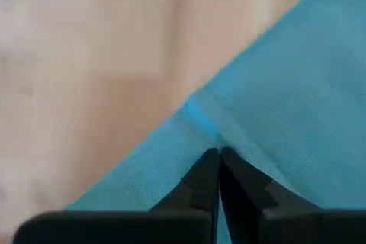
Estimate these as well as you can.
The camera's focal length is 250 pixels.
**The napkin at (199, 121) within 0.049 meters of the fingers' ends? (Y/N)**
Y

